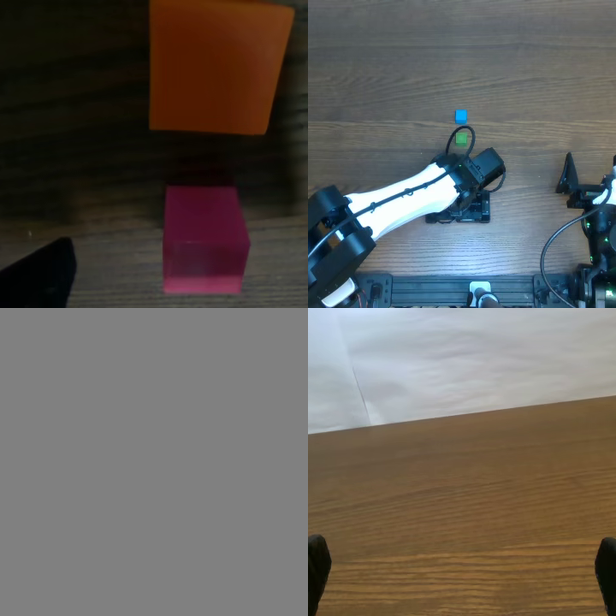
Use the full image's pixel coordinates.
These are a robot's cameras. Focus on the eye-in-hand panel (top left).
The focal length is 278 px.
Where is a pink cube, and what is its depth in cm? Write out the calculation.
Pixel: (205, 240)
Endpoints: (162, 239), (248, 239)
Apparent size = 248 - 162 = 86 px
Actual size ~ 2.5 cm
Depth = focal length * actual size / apparent size = 278 * 2.5 / 86 = 8.1 cm
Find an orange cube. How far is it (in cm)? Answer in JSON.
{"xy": [219, 66], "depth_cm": 5.4}
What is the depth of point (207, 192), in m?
0.099
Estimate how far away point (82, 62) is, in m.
0.077
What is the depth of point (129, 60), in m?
0.077
